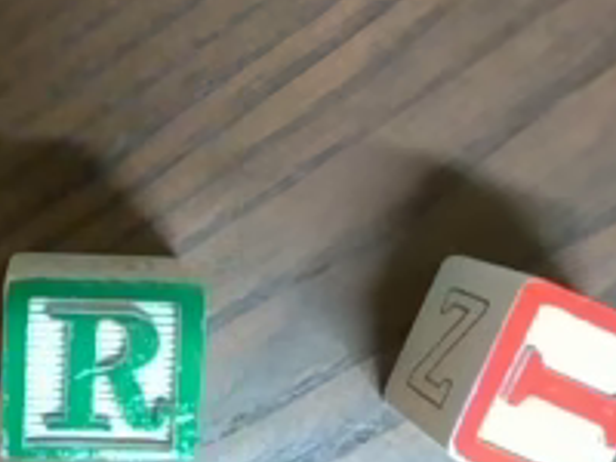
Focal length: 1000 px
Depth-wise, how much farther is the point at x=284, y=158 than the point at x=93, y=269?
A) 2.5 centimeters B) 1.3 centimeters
A
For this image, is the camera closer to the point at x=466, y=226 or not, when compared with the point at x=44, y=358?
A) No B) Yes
A
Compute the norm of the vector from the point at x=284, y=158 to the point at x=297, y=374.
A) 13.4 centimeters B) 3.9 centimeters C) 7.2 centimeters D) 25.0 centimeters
B
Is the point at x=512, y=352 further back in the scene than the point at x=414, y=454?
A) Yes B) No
B
